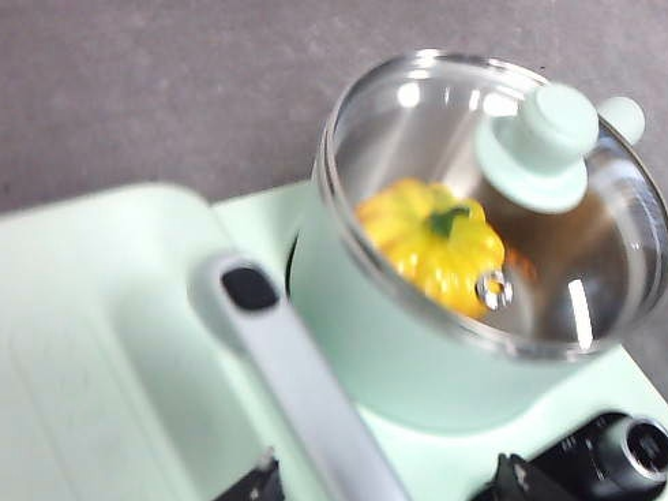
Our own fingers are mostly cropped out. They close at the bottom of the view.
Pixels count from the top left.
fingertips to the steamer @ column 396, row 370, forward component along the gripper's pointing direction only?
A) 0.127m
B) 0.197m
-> A) 0.127m
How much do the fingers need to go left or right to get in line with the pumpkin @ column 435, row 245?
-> right by 0.019m
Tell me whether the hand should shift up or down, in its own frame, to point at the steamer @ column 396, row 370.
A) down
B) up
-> A) down
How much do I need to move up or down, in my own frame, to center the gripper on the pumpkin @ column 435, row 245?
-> up by 0.008m
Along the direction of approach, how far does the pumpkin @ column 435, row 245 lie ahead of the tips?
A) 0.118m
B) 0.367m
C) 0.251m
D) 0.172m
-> D) 0.172m
